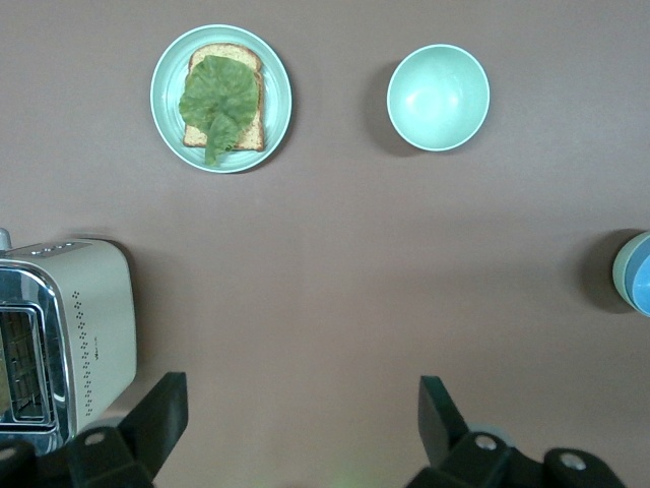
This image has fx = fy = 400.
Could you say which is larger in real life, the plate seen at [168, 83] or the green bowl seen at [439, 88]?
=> plate
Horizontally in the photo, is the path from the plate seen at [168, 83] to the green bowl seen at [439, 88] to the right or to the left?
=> right
